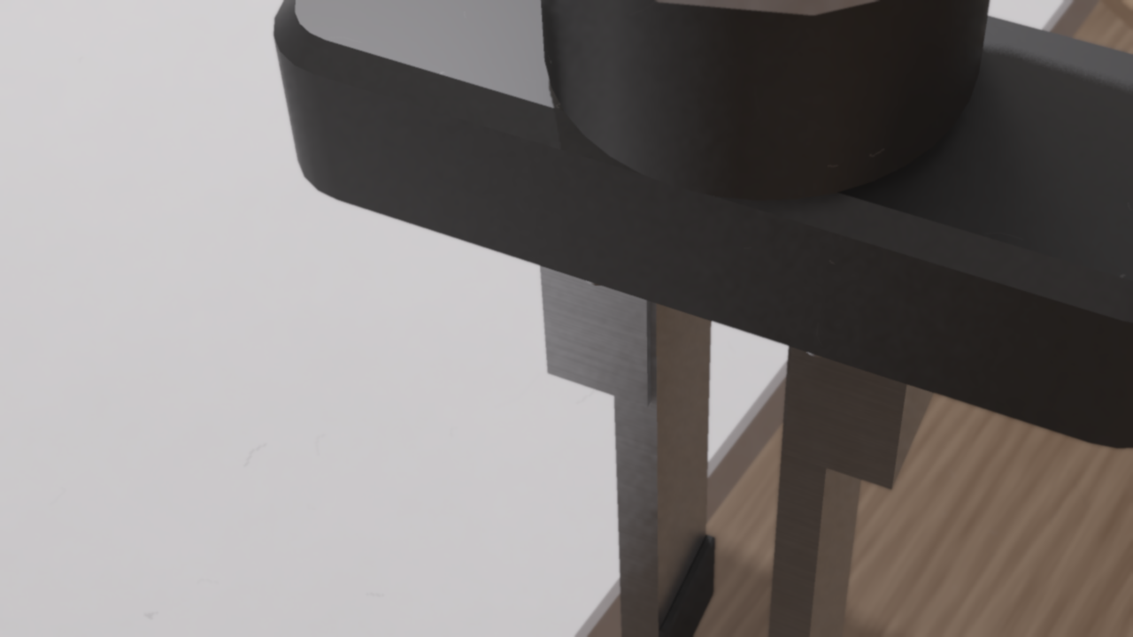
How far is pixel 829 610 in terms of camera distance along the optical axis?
38.2 cm

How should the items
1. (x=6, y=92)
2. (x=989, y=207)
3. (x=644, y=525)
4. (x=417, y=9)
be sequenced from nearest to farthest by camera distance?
1. (x=989, y=207)
2. (x=417, y=9)
3. (x=644, y=525)
4. (x=6, y=92)

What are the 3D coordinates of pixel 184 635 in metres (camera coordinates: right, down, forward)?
(-0.092, 0.077, 0.514)

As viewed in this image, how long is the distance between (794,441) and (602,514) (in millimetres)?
221

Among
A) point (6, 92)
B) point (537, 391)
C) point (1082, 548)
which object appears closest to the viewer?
point (537, 391)

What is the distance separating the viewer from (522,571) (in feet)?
1.742

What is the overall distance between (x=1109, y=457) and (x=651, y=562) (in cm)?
130.2

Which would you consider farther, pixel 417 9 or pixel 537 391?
pixel 537 391

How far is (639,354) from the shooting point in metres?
0.327

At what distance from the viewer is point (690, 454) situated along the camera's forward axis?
0.370 metres

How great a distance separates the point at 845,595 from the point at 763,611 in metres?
1.124

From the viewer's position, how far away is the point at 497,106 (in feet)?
0.936

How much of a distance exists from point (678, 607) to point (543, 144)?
13.5 cm

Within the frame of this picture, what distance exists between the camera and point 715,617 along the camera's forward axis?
1500 mm

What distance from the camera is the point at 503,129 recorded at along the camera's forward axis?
0.285 meters

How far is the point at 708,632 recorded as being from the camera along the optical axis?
149.2cm

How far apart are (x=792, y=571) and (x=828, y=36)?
133 millimetres

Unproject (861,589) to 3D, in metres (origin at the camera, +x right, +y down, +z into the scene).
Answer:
(0.211, 0.194, 1.522)

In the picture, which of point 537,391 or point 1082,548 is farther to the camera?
point 1082,548

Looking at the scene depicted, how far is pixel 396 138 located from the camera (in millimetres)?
296

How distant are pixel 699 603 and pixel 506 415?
164 millimetres

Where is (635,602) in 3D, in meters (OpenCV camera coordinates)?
(0.012, 0.052, 0.386)

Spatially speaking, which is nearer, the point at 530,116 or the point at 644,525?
the point at 530,116
